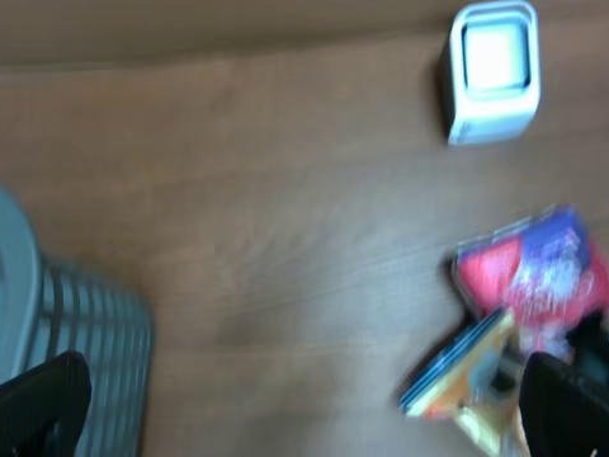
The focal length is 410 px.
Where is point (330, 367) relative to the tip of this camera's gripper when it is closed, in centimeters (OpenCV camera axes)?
(3.1, 11.8, 35.6)

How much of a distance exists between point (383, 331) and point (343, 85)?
311mm

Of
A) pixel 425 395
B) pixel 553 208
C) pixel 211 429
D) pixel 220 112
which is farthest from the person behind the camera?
pixel 220 112

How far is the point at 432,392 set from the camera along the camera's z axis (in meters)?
0.386

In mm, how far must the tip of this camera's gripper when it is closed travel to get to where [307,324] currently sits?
376

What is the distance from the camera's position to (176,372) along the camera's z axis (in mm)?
459

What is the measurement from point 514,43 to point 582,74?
5.61 inches

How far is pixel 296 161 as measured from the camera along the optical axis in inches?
20.15

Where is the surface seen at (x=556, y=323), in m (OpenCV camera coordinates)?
(0.238, 0.090, 0.390)

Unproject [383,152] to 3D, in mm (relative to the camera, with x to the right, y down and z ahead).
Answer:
(97, -93, 508)

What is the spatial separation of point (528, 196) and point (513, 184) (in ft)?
0.070

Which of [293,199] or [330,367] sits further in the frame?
[293,199]

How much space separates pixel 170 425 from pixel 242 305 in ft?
0.496

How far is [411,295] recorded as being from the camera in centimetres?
46.5

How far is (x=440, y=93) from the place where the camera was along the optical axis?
518mm

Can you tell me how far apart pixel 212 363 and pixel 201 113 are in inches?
12.30

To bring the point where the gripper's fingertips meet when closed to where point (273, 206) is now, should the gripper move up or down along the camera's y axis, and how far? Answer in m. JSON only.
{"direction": "up", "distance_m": 0.061}

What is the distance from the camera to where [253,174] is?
1.676ft

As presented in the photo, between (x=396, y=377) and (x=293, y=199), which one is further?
(x=293, y=199)

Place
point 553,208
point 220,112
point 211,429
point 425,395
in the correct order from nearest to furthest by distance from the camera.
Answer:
point 425,395 < point 211,429 < point 553,208 < point 220,112

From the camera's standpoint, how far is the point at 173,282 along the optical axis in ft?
1.589

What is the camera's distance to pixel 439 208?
0.487m

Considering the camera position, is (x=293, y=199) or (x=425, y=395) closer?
(x=425, y=395)

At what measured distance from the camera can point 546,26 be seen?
0.536 meters

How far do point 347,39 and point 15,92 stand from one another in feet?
1.512

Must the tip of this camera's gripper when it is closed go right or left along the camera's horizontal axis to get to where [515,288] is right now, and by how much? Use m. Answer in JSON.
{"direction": "right", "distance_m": 0.207}

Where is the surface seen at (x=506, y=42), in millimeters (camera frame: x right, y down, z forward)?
(218, -201, 445)
